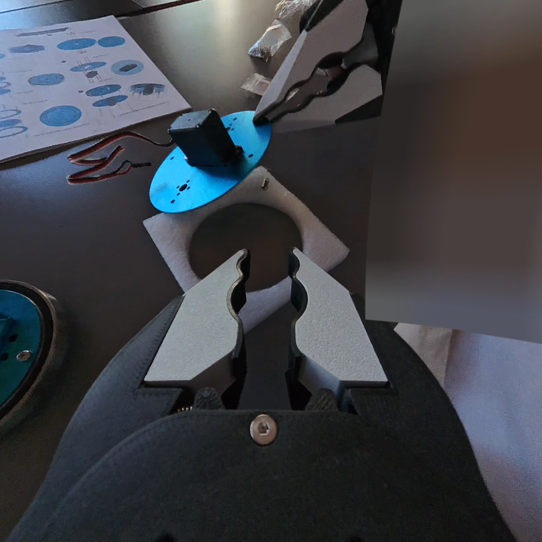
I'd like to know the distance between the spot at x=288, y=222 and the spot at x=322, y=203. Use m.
0.041 m
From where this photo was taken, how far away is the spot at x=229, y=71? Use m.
0.312 m
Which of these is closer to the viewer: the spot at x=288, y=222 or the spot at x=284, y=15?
the spot at x=288, y=222
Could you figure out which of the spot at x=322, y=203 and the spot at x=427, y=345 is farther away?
the spot at x=322, y=203
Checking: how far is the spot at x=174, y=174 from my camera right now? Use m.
0.187 m
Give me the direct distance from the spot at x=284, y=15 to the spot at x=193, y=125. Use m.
0.435 m
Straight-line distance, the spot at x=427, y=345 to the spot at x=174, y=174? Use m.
0.246 m
